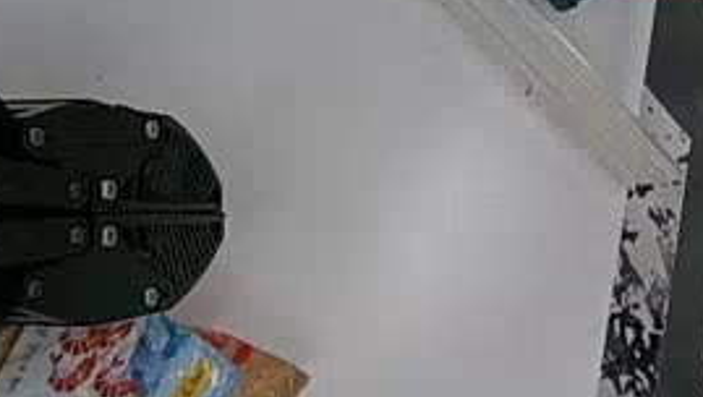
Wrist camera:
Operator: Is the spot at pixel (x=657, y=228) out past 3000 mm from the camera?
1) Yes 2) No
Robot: 2)
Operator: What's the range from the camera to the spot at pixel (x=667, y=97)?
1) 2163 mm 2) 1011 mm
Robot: 1)
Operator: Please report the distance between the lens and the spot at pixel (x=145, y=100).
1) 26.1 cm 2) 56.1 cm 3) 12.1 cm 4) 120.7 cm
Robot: 1)
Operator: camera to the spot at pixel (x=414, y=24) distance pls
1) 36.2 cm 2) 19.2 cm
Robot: 1)
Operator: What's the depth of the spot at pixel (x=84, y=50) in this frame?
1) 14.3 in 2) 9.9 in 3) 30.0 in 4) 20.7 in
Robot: 2)
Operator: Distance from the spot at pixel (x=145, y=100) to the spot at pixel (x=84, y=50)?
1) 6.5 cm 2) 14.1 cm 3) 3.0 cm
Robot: 3)
